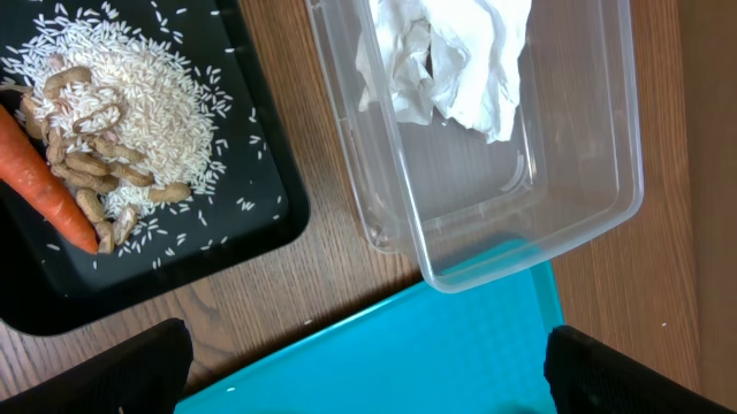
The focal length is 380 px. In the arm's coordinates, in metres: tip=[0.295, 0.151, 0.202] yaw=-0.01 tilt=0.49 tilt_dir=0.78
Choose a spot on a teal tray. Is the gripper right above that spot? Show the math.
Teal tray: at (439, 352)
Spot straight below the gripper: (273, 220)
Offset right in the picture ≈ 0.150 m
Offset up in the picture ≈ -0.133 m
Picture right, in the arm's axes = (cos(yaw), sin(yaw)) = (cos(-0.01), sin(-0.01)) = (1.000, -0.010)
Picture up, in the arm's axes = (-sin(yaw), cos(yaw)) = (0.010, 1.000)
Move = offset right × picture right + offset up × picture up = 0.150 × (1.000, -0.010) + (-0.133) × (0.010, 1.000) = (0.149, -0.135) m
Target = tip + move = (0.295, 0.151) + (0.149, -0.135) = (0.444, 0.016) m
Length of the move = √(0.149² + (-0.135)²) = 0.201 m
Lined up (within 0.02 m)? 0.201 ≥ 0.02, so no
